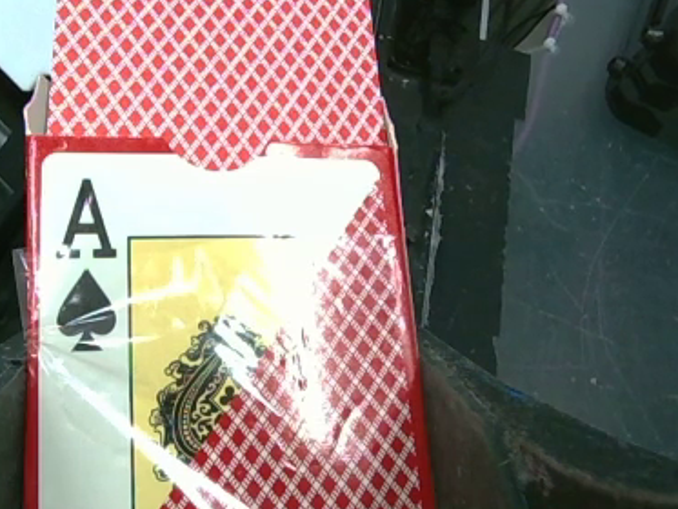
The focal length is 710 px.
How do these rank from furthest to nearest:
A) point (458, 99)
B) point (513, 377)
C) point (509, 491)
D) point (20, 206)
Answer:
1. point (458, 99)
2. point (513, 377)
3. point (20, 206)
4. point (509, 491)

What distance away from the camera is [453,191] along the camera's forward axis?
543 mm

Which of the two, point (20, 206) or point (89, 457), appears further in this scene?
point (20, 206)

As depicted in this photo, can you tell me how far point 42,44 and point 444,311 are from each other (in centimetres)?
36.3

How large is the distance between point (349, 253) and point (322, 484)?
37mm

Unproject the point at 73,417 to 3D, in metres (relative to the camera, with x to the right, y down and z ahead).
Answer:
(-0.040, 0.024, 0.103)

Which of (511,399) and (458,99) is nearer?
(511,399)

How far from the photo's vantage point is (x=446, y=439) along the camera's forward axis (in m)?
0.109

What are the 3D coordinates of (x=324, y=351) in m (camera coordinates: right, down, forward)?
(-0.003, 0.016, 0.116)

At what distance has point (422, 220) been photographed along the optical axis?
1.742 ft

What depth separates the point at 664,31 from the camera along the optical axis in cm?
53.8

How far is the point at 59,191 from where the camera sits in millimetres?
109

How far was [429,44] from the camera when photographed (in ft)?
1.882

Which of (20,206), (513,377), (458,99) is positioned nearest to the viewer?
(20,206)

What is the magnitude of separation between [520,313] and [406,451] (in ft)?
1.395

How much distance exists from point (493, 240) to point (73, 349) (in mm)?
460

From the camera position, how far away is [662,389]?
536 millimetres

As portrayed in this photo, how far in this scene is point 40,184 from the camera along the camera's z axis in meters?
0.109

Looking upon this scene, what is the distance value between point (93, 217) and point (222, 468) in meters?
0.044

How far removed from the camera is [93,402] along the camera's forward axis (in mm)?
104

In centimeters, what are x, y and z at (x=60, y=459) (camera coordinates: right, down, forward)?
(-4.1, 3.0, 10.1)

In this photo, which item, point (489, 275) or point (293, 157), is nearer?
point (293, 157)
